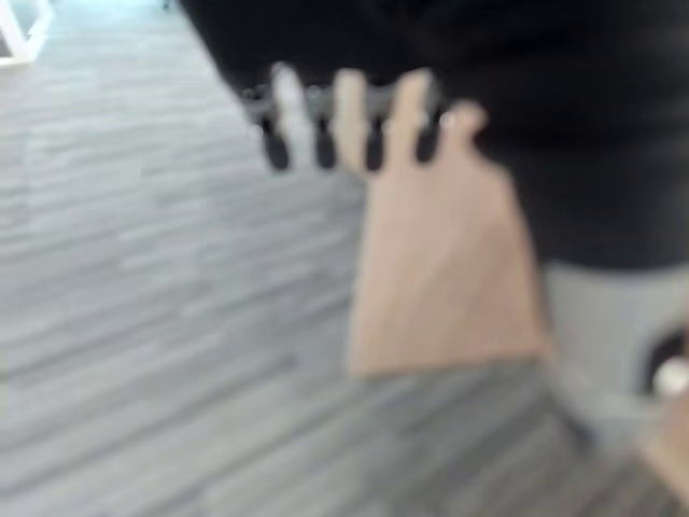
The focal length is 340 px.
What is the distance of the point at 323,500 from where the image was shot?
0.424 metres

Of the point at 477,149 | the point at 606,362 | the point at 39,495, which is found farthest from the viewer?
the point at 39,495

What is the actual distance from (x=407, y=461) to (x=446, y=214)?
1.090 ft

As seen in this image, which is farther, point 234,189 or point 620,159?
point 234,189

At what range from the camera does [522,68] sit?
7.7 cm

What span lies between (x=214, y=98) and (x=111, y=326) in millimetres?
891

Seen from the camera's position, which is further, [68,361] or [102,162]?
[102,162]

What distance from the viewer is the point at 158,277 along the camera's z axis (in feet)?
2.072

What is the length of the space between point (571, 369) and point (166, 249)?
0.712 meters

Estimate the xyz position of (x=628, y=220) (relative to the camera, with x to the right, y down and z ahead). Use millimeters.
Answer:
(76, -16, 93)

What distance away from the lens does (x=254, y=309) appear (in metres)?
0.599

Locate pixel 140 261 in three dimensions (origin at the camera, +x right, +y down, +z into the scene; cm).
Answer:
(-40.8, -3.3, 65.5)

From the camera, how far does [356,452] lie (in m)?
0.462

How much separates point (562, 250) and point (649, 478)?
58.0cm

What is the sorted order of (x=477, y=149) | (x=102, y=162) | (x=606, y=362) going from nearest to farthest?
(x=477, y=149) → (x=606, y=362) → (x=102, y=162)

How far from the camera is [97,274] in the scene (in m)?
0.628

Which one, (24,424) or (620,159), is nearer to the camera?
(620,159)

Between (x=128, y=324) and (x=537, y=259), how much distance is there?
626mm

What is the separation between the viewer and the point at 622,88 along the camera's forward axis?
71 mm

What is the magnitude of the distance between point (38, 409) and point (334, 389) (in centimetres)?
41.1

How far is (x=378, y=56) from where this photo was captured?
0.085 meters

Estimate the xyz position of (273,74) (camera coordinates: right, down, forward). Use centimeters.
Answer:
(-2.1, -5.6, 9.2)

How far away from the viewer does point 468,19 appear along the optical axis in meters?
0.076
